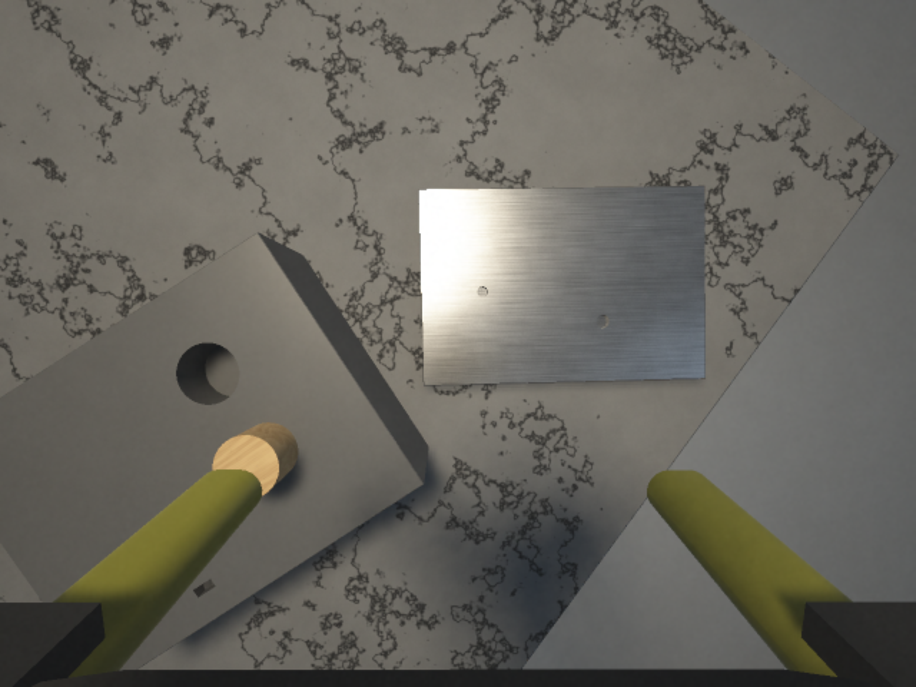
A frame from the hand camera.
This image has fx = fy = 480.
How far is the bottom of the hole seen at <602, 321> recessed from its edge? 6mm.
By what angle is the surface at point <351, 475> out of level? 0°.
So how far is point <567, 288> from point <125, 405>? 259mm.
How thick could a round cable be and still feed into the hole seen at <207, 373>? 32mm.
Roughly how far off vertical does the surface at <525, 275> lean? 90°.
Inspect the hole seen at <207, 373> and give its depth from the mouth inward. 30mm.
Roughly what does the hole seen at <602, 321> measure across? 9mm.
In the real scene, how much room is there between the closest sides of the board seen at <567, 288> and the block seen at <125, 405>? 21mm.
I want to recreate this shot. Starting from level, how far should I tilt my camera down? 87°.
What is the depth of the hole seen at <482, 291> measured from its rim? 7mm.
